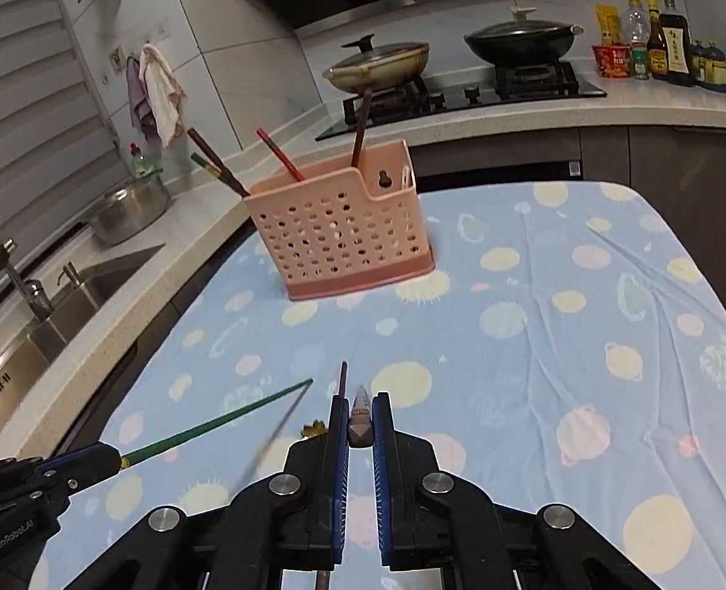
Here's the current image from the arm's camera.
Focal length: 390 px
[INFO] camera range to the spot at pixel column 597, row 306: 320 mm
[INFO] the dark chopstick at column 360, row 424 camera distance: 117 mm
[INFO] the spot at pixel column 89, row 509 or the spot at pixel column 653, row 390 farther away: The spot at pixel column 89, row 509
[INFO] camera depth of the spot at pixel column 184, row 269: 602 mm
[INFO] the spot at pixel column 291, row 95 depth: 1191 mm
